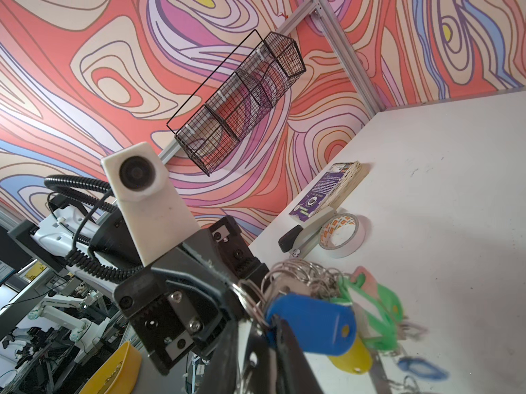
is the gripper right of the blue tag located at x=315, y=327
No
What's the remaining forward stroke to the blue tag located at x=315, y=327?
About 0.7 cm, forward only.
